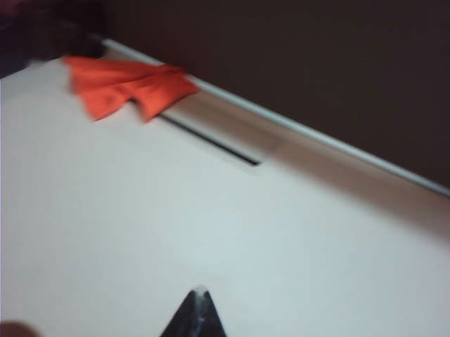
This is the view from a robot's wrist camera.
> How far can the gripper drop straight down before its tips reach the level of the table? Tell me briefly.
The drop is 0.264 meters.
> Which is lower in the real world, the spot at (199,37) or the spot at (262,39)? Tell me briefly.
The spot at (199,37) is lower.
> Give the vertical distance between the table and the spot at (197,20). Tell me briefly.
It's 0.142 meters up.
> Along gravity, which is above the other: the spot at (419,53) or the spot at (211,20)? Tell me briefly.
It's the spot at (419,53).
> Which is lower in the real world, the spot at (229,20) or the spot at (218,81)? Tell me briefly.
The spot at (218,81) is lower.
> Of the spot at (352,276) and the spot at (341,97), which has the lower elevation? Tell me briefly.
It's the spot at (352,276).
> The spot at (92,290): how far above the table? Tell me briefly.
Its height is 0.000 meters.
